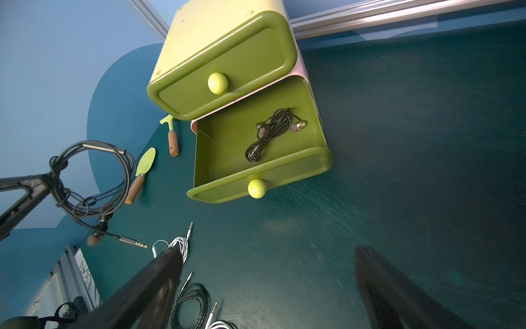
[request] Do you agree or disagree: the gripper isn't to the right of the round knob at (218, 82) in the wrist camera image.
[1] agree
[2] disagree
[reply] [2]
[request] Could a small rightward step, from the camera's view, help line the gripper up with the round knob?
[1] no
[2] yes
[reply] [1]
